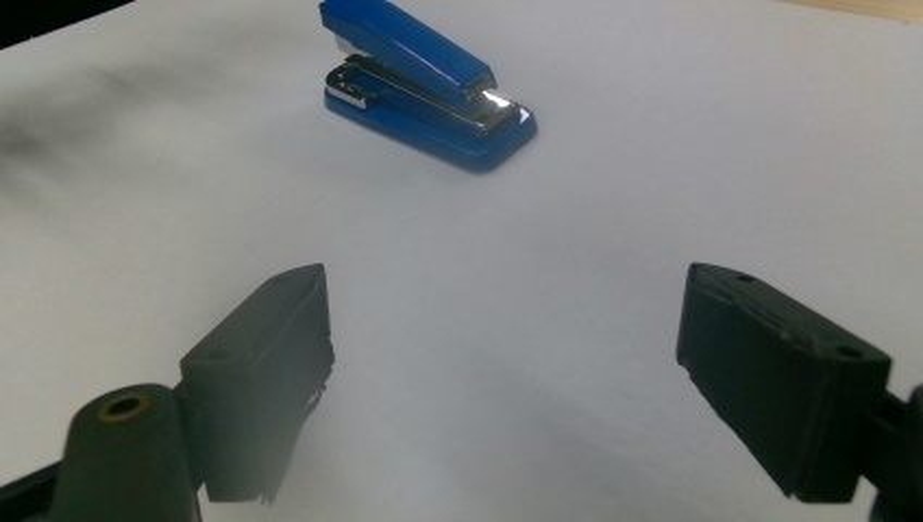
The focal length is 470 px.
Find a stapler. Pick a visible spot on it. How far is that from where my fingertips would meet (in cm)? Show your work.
Where the fingertips would meet: pixel (497, 297), depth ≈ 11.2 cm
Stapler: pixel (412, 88), depth ≈ 25.0 cm
Ahead = object depth − fingertip depth = 25.0 − 11.2 = 13.8 cm
Right of the fingertips ≈ -3.4 cm
Down from the fingertips ≈ -10.1 cm
Straight-line distance = √(ahead² + right² + down²) = √(13.8² + (-3.4)² + (-10.1)²) = 17.4 cm
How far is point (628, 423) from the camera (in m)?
0.148
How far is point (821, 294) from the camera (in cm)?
16.8
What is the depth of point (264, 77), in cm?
33.1
